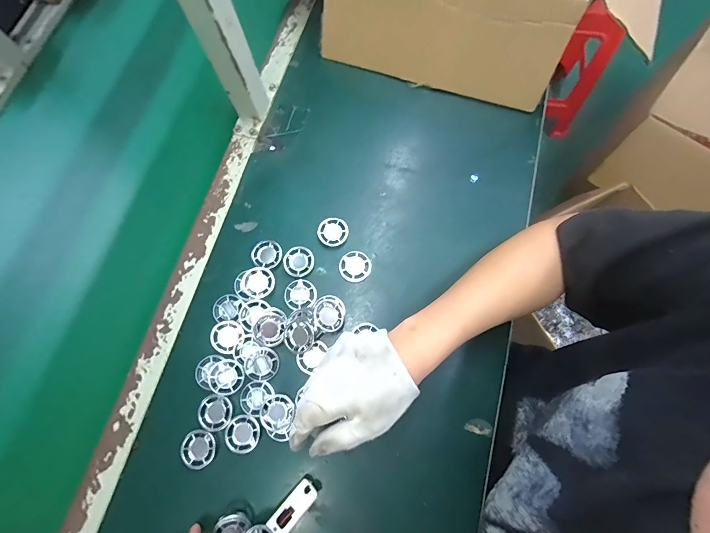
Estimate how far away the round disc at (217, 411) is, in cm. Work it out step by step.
Edges: (214, 394), (214, 432)
Actual size ≈ 4.4 cm
Size in the image = 432 - 394 = 38 px
Focal length ≈ 340 px
Depth = focal length * actual size / size in the image = 340 * 4.4 / 38 = 39.4 cm
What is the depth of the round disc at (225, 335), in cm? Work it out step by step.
Edges: (209, 336), (244, 336)
Actual size ≈ 4.2 cm
Size in the image = 244 - 209 = 35 px
Depth = focal length * actual size / size in the image = 340 * 4.2 / 35 = 40.8 cm
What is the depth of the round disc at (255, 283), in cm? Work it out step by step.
Edges: (240, 283), (275, 283)
Actual size ≈ 4.4 cm
Size in the image = 275 - 240 = 35 px
Depth = focal length * actual size / size in the image = 340 * 4.4 / 35 = 42.7 cm
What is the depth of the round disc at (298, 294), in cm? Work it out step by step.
Edges: (284, 294), (317, 294)
Actual size ≈ 4.2 cm
Size in the image = 317 - 284 = 33 px
Depth = focal length * actual size / size in the image = 340 * 4.2 / 33 = 43.3 cm
